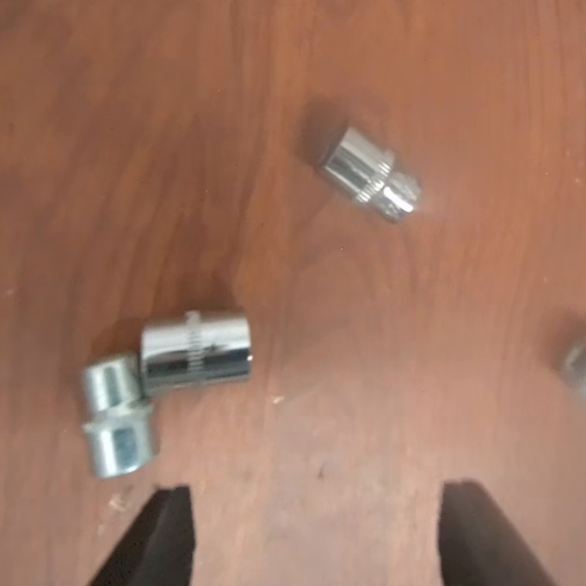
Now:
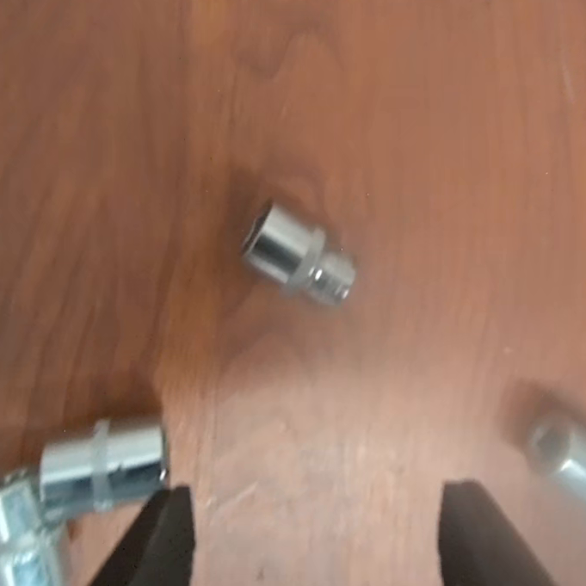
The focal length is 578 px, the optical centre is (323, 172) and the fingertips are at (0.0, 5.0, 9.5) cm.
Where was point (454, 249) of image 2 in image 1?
[499, 183]
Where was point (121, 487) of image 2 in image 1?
[212, 368]
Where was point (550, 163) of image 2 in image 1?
[584, 113]
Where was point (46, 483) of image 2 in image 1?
[148, 357]
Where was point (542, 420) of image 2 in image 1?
[576, 342]
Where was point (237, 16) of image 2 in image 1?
out of view
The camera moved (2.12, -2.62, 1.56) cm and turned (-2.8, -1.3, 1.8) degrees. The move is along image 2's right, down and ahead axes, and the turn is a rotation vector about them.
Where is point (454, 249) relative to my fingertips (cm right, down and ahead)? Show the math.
In image 1: (499, 183)
Lens distortion: small
With the camera's turn undone = (499, 183) rotated by (2.8, 1.3, -1.8) degrees = (513, 149)
Parallax in y = 149 - 249 = -100 px
Pixels from centre = 149 - 172 = -23 px
Depth = (focal length × move down - pixels from centre × move ahead) / parallax = (578 × (-2.62) - (-23) × 1.56) / (-100) = (-1514.36 - (-35.88)) / (-100) = -1478.48 / (-100) = 14.8 cm
Right of the camera ≈ 3.3 cm
Down from the camera ≈ 1.8 cm
From the fingertips = (right, down, depth) - fingertips = (3.3, 1.8, 14.8) - (0.0, 5.0, 9.5) = (3.3, -3.2, 5.3) cm
Would the fingertips close on that exact spot? no
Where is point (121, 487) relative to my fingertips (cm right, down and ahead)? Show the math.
In image 1: (212, 368)
Lens distortion: small
With the camera's turn undone = (212, 368) rotated by (2.8, 1.3, -1.8) degrees = (233, 339)
Parallax in y = 339 - 487 = -148 px
Pixels from centre = 339 - 172 = 167 px
Depth = (focal length × move down - pixels from centre × move ahead) / parallax = (578 × (-2.62) - 167 × 1.56) / (-148) = (-1514.36 - 260.52) / (-148) = -1774.88 / (-148) = 12.0 cm
Right of the camera ≈ -4.2 cm
Down from the camera ≈ 6.1 cm
From the fingertips = (right, down, depth) - fingertips = (-4.2, 6.1, 12.0) - (0.0, 5.0, 9.5) = (-4.2, 1.1, 2.5) cm
Would the fingertips close on that exact spot? no
